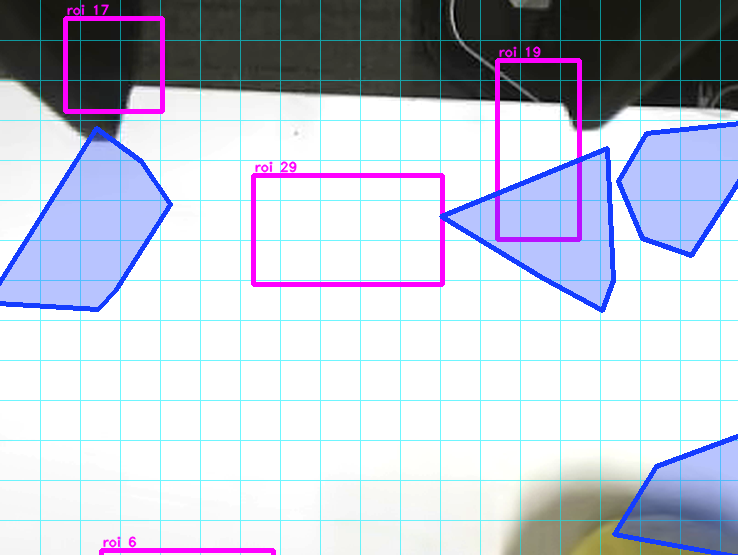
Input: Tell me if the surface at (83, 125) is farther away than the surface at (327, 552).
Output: no
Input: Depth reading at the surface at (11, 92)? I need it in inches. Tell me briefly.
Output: Its depth is about 10.7 in.
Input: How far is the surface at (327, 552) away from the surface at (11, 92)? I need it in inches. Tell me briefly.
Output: They're about 6.8 in apart.
